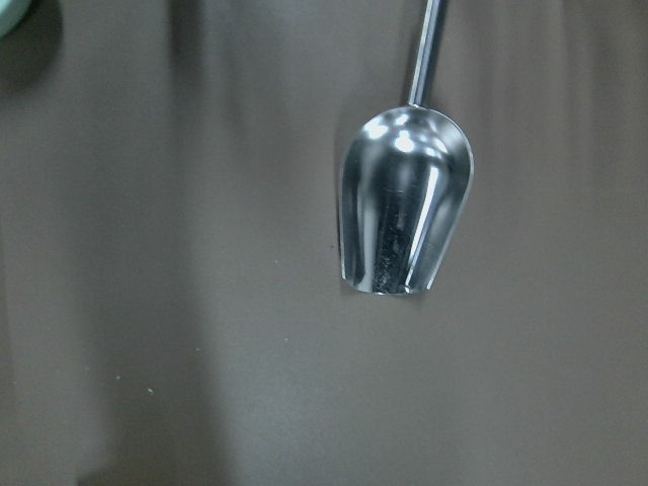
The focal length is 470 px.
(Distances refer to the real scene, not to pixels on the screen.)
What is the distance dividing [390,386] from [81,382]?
0.245m

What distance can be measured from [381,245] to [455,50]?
0.559 feet

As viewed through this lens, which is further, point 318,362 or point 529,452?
point 529,452

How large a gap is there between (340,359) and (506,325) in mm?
145

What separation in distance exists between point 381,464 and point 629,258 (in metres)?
0.278

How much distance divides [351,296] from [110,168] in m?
0.211

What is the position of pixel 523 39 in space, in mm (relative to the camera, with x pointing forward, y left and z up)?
(383, -163, 165)

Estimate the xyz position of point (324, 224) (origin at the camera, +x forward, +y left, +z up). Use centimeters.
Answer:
(37.6, 0.1, 1.4)

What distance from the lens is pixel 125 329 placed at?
0.364 meters

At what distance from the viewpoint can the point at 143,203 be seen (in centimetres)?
35.9

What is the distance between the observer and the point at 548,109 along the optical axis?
1.277ft

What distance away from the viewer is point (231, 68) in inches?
14.15

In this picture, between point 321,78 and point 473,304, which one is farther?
point 473,304

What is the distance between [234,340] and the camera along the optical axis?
0.374m

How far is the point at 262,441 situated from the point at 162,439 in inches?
3.13

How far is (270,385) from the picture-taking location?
380 mm

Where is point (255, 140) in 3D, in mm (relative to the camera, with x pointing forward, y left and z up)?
(365, 54, 79)

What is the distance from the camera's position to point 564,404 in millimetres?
409

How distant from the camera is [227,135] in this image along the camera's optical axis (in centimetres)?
36.2

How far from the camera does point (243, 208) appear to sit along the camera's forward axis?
1.206 feet

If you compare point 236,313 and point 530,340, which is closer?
point 236,313
